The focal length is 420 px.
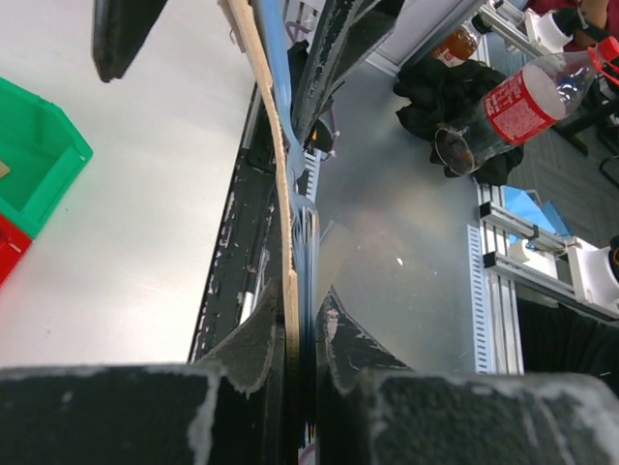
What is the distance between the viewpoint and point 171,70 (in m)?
0.60

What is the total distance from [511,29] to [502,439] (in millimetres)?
1477

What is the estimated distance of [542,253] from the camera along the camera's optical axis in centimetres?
90.8

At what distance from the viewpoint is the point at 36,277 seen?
16.72 inches

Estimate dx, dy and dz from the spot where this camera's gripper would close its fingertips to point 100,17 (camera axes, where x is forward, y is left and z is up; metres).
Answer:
(-0.025, 0.060, 0.083)

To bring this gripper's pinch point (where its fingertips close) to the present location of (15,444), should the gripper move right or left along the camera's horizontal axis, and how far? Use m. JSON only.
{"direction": "left", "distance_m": 0.019}

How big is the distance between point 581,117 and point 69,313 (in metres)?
3.92

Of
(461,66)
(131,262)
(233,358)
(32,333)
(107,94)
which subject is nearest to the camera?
(233,358)

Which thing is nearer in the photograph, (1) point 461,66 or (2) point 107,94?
(2) point 107,94

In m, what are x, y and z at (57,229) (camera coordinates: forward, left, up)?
(0.452, 0.275, 0.004)

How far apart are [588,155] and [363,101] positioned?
3.35m

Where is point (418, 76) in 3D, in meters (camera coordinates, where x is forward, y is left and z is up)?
(0.838, -0.218, 0.313)

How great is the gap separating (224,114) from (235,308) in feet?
0.95

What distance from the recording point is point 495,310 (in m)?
0.77

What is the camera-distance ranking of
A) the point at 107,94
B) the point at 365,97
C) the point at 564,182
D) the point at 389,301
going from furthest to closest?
the point at 564,182 → the point at 365,97 → the point at 389,301 → the point at 107,94

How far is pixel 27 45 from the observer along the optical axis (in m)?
0.51

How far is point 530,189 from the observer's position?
2640 millimetres

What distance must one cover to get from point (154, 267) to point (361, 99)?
50.9cm

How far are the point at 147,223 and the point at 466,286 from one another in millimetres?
550

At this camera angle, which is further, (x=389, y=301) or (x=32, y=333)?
(x=389, y=301)

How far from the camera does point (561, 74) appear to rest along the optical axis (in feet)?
2.15

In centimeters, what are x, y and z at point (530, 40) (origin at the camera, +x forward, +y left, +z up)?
(127.2, -67.5, 58.7)

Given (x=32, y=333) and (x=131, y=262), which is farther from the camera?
(x=131, y=262)

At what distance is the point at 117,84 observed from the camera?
0.55 metres

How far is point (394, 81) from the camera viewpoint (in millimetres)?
872

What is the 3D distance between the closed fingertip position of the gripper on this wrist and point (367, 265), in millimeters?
511

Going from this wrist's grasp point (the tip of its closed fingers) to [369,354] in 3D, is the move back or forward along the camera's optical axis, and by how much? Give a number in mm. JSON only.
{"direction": "back", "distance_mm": 67}
